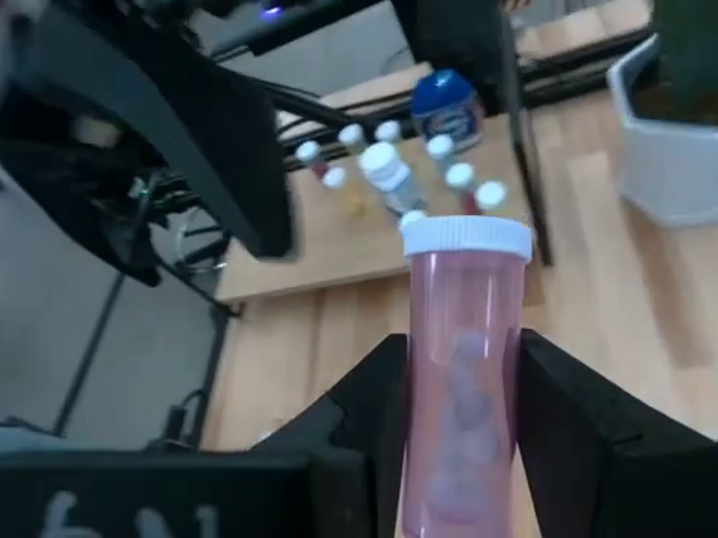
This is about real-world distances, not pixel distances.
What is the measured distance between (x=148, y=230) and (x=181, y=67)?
185.4 cm

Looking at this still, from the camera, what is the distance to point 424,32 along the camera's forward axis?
52.8 cm

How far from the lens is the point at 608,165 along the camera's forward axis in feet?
1.714

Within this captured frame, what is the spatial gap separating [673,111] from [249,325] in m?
0.522

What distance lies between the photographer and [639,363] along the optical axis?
0.399 meters

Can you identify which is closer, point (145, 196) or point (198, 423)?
point (198, 423)

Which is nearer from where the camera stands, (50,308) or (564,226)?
(564,226)

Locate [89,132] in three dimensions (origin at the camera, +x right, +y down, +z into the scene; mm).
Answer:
(-84, -43, 160)

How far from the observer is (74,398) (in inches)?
79.23

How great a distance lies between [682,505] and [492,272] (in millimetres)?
56

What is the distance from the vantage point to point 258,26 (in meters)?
0.901

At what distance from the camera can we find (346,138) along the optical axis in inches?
22.87

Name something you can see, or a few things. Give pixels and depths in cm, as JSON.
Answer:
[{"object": "pink bottle", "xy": [458, 359], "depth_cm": 9.3}]

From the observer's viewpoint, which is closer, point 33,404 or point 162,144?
point 162,144

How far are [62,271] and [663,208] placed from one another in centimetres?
279.4

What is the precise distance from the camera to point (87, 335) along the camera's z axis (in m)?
2.200

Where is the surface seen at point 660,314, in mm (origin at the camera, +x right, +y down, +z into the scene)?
(275, 42, 412)

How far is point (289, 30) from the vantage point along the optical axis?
0.897m
